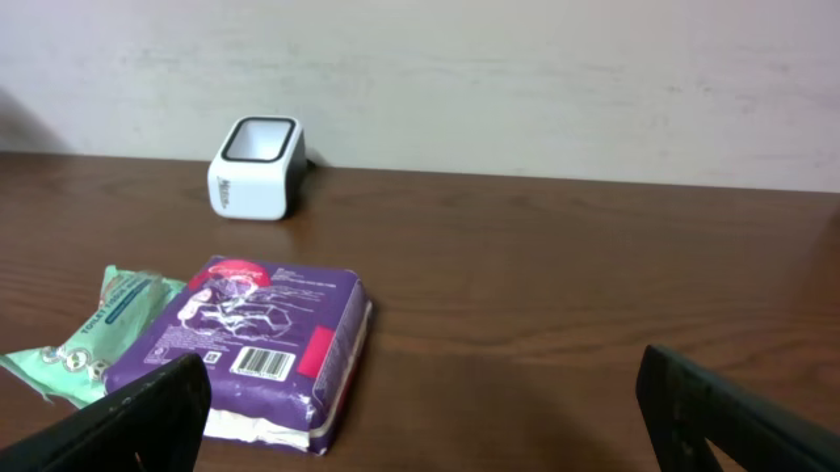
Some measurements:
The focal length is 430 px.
Does a push to the right in the image carry the packet at (62, 369) toward or away from the purple pack? Toward
Is it accurate to tell a viewer of this photo that the packet at (62, 369) sits on the right side of the purple pack? No
In the picture, is moving to the barcode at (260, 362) from the centre a move away from or towards the right edge? Away from
